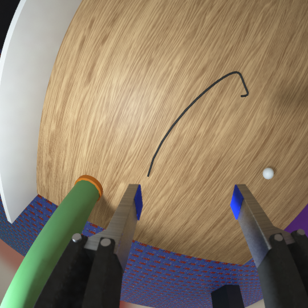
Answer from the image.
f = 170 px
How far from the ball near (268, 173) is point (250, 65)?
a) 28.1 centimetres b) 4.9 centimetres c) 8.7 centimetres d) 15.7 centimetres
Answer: a
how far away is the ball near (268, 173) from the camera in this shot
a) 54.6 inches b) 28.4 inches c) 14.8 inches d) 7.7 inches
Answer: c
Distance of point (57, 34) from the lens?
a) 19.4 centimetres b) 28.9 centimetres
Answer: b
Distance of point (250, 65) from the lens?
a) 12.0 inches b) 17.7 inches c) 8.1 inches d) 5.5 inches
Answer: a
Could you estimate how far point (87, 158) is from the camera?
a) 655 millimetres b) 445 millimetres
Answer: b
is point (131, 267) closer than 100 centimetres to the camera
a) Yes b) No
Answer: b
